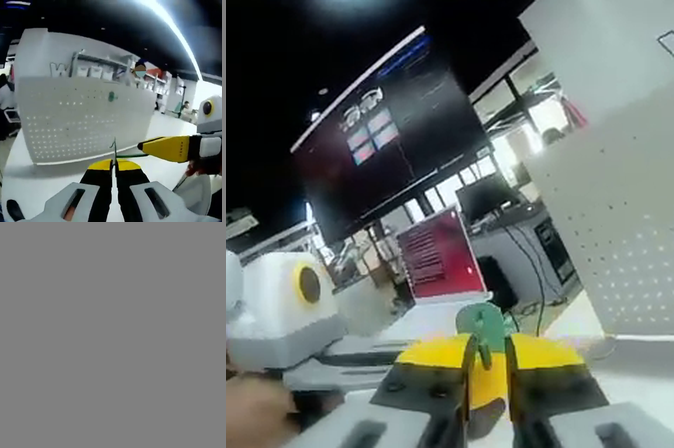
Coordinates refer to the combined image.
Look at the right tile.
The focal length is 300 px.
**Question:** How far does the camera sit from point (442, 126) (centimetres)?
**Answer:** 63.5 cm

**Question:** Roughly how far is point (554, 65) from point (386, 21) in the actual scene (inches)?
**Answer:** 66.7 in

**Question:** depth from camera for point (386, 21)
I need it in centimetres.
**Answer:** 210.2 cm

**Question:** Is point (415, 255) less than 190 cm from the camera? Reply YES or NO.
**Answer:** YES

